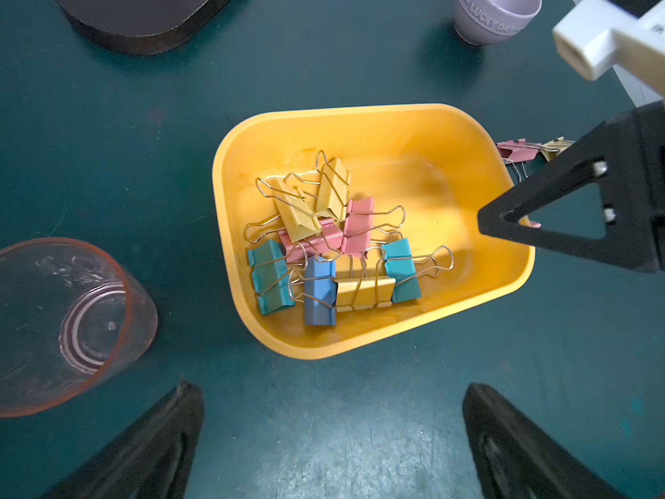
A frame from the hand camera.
Comparing how far the lilac bowl seen at x=496, y=17 and pixel x=621, y=254 are from the camera, the farther is the lilac bowl seen at x=496, y=17.
Between the green mat seen at x=68, y=150 and the storage box seen at x=413, y=142, the distance is 11.7 inches.
The estimated depth of the storage box seen at x=413, y=142 from the camera is 10.8 inches.
Pixel x=308, y=174 is more remote from the camera than pixel x=306, y=220 by 1.5 inches.
The camera is separated from the green mat seen at x=68, y=150 by 8.8 inches.
The 3D distance between the lilac bowl seen at x=496, y=17 and pixel x=306, y=220 comes to 13.5 inches.
For pixel x=73, y=260 versus pixel x=210, y=198, the deeper object is pixel x=210, y=198.
